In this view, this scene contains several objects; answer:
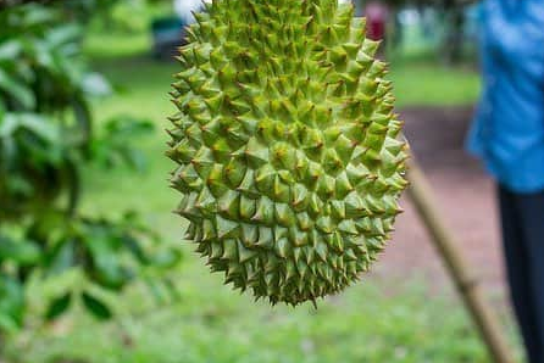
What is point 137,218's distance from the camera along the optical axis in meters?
3.01

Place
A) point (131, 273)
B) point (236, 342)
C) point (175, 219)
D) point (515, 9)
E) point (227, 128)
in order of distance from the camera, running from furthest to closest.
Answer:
1. point (175, 219)
2. point (236, 342)
3. point (515, 9)
4. point (131, 273)
5. point (227, 128)

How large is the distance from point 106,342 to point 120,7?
2.48 metres

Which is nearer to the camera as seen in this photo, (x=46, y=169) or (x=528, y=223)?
(x=46, y=169)

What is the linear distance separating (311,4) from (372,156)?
18 centimetres

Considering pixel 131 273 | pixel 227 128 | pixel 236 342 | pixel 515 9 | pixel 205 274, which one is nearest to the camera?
pixel 227 128

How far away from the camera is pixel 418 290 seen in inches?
227

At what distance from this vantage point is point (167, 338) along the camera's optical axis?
481 centimetres

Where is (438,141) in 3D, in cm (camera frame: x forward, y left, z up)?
(1081, -178, 43)

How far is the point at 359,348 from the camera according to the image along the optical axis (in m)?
4.69

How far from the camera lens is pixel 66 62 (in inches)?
111

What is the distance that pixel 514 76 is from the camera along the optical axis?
3.75m

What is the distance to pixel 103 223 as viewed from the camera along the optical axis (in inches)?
112

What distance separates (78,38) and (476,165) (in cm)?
692

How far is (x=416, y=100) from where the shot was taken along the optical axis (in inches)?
559

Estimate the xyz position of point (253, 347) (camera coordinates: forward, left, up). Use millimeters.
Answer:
(4688, 88, -766)

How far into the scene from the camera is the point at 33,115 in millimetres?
2630

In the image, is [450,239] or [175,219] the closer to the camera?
[450,239]

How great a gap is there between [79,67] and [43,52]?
0.59 feet

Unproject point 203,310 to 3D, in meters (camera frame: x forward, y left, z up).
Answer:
(5.29, 0.36, -0.67)

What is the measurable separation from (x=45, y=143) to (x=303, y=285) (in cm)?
181

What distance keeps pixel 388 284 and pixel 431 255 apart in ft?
2.52

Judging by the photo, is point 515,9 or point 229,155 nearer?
point 229,155
